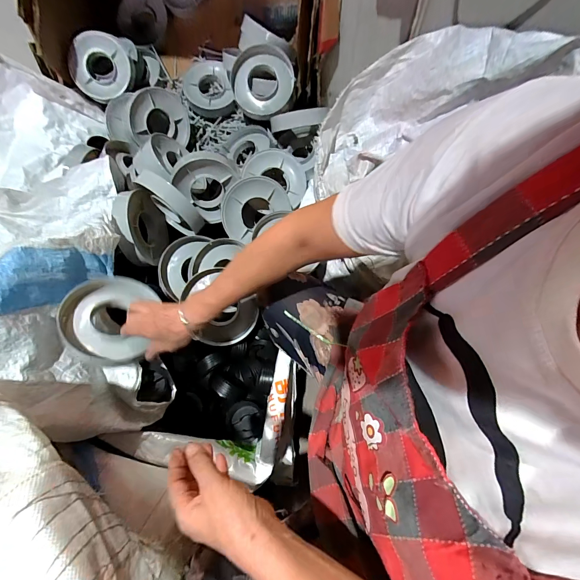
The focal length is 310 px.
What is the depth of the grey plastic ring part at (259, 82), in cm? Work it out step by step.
Opposite edges: (263, 44), (263, 121)
Physical size ≈ 19.4 cm
Apparent size = 121 - 44 = 77 px
Depth = focal length × physical size / apparent size = 310 × 19.4 / 77 = 78.1 cm
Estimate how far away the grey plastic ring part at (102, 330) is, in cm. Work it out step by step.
Opposite edges: (62, 300), (156, 300)
Physical size ≈ 16.2 cm
Apparent size = 156 - 62 = 94 px
Depth = focal length × physical size / apparent size = 310 × 16.2 / 94 = 53.4 cm
